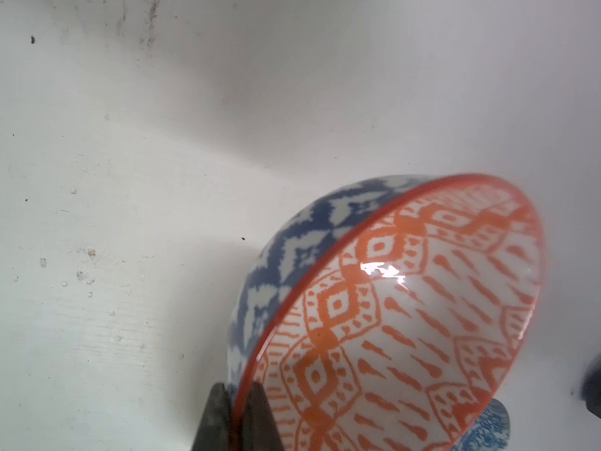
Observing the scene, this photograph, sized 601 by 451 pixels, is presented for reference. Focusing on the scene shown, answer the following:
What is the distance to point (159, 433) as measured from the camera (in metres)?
0.243

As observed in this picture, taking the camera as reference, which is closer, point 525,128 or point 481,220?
point 481,220

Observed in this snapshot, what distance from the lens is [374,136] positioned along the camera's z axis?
0.273 meters

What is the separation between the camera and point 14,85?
0.491ft

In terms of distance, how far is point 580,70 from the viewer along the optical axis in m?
0.376

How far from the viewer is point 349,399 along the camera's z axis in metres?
0.152

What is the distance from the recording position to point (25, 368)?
0.608ft

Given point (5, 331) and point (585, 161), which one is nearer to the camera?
point (5, 331)

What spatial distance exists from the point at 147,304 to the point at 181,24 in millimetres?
170

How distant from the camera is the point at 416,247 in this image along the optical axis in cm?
14.3

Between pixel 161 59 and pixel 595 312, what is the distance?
60.0 centimetres

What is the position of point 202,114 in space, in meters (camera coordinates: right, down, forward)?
(-0.064, -0.067, 0.203)

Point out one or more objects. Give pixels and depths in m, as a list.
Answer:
- tilted orange bowl (413, 328): 0.157 m

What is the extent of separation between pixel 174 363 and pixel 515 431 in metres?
0.468

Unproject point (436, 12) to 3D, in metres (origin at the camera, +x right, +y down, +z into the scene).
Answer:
(0.102, -0.155, 0.273)

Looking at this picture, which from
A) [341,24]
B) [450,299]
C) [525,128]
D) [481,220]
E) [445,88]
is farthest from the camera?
[525,128]

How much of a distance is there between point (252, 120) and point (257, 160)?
2.6 cm

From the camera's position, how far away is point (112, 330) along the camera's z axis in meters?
0.207
